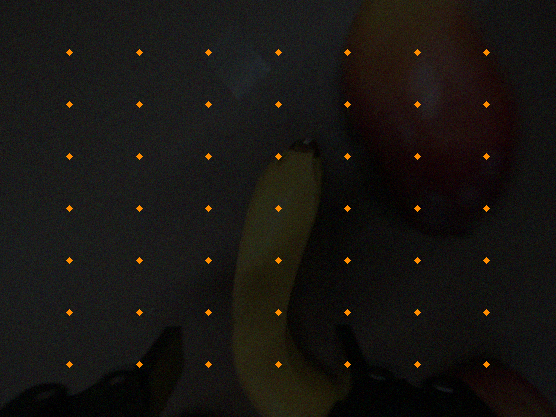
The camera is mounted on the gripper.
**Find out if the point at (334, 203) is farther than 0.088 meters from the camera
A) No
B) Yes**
B

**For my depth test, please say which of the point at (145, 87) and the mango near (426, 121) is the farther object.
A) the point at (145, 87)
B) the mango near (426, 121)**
A

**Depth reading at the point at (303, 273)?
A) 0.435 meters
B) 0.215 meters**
B

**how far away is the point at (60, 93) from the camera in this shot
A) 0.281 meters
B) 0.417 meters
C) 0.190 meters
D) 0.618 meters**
C

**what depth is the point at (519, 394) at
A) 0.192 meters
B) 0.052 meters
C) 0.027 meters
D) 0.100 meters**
A

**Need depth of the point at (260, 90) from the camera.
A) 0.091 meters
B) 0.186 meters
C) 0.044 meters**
B

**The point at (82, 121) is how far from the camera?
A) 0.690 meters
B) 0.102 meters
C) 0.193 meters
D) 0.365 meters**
C

